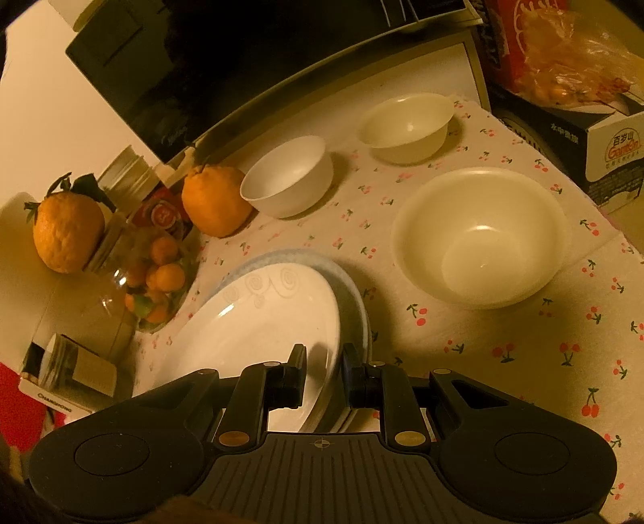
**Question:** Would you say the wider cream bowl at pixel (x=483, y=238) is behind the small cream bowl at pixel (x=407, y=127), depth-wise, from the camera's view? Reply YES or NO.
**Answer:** NO

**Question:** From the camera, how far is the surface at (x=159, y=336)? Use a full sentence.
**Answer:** Judging by eye, the surface at (x=159, y=336) is 319 millimeters from the camera.

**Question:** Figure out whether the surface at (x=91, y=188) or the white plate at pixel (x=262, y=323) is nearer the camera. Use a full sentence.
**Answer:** Looking at the white plate at pixel (x=262, y=323) and the surface at (x=91, y=188), what sits nearer the lens is the white plate at pixel (x=262, y=323).

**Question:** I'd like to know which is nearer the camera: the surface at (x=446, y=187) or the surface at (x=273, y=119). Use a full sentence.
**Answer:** Comparing how far the surface at (x=446, y=187) and the surface at (x=273, y=119) are from the camera, the nearer is the surface at (x=446, y=187).

